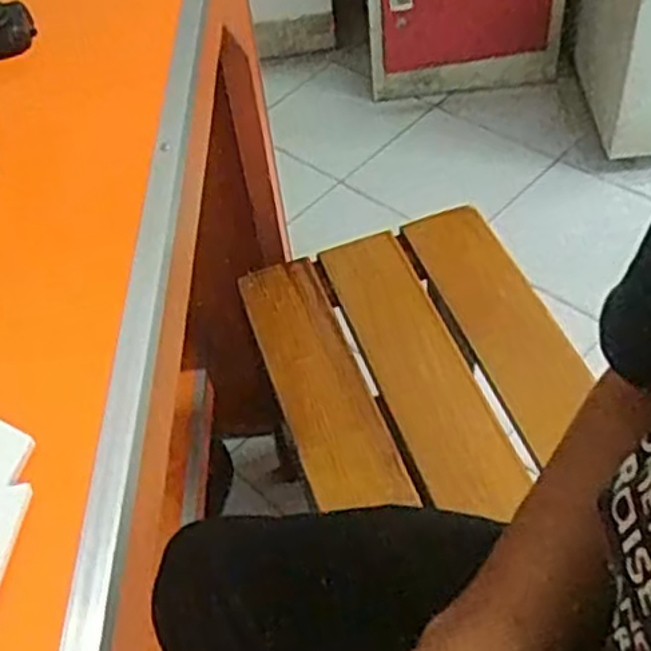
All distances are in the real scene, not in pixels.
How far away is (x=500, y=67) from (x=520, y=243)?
454 millimetres

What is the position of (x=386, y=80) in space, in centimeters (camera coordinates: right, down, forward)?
(12.7, -52.2, 184.4)

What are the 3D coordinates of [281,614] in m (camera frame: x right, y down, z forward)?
(-0.039, 0.244, 0.729)

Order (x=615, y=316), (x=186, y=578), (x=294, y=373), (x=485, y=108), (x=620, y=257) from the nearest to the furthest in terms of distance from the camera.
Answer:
1. (x=615, y=316)
2. (x=186, y=578)
3. (x=294, y=373)
4. (x=620, y=257)
5. (x=485, y=108)

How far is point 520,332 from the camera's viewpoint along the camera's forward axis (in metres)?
1.10

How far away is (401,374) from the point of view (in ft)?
3.66

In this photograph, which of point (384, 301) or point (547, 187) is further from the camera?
point (547, 187)

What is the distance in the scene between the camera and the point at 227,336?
1.34m

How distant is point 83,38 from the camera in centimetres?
109.6

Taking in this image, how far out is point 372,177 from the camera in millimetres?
1792

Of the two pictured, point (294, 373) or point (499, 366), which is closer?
point (294, 373)

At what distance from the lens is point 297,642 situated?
2.382 feet

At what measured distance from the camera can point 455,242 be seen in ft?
3.43

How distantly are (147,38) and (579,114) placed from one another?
3.175ft

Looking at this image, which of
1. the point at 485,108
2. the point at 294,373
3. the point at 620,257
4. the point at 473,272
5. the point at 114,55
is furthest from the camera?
the point at 485,108

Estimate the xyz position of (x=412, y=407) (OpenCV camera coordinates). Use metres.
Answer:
(0.110, 0.105, 1.135)

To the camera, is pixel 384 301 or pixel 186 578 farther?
pixel 384 301

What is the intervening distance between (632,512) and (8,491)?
0.809 feet

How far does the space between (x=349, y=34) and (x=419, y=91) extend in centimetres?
26.3

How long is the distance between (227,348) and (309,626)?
2.203 ft

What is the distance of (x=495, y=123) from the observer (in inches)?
72.74

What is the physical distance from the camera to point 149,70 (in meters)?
1.27

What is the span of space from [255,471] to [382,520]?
26.59 inches
